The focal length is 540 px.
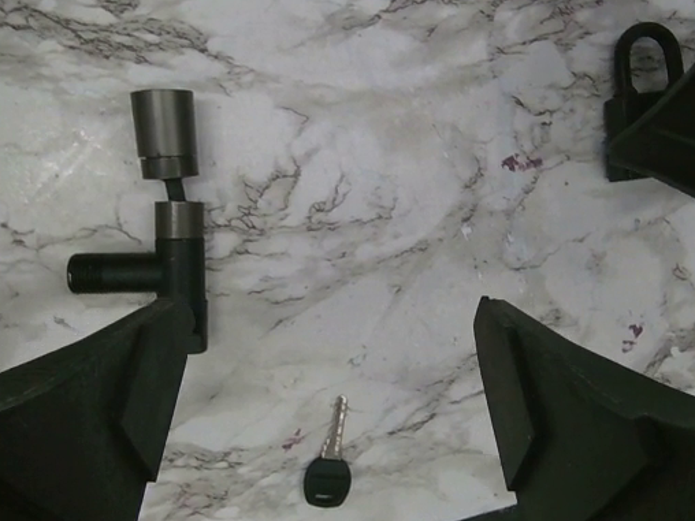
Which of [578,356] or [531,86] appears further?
[531,86]

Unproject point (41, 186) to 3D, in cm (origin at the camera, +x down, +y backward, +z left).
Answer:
(-3.7, -26.4, 15.1)

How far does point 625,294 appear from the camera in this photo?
33.0 cm

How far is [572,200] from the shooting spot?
315mm

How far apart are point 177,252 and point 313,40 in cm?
13.0

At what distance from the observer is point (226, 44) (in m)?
0.27

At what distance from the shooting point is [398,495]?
0.32 metres

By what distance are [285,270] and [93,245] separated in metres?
0.10

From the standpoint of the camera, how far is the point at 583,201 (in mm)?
317

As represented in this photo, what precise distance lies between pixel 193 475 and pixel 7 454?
0.24m

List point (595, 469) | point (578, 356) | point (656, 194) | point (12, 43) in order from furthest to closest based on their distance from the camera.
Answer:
point (656, 194), point (12, 43), point (578, 356), point (595, 469)

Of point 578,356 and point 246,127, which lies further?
point 246,127

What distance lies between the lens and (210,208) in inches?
11.02

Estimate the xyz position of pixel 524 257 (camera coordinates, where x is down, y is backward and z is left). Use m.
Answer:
(-0.002, -0.315, -0.105)

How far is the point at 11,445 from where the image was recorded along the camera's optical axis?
7.3cm

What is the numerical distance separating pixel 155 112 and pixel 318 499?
22.4cm

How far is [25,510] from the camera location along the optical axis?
0.254 feet

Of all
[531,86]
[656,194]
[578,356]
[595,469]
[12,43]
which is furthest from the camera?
[656,194]

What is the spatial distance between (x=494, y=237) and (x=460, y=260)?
0.081 feet

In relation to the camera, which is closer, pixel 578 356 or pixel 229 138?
pixel 578 356

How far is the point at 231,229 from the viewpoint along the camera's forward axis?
28.3 cm

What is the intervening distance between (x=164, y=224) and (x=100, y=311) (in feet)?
0.20

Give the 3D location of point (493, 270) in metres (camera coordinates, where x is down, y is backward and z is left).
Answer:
(0.005, -0.312, -0.085)
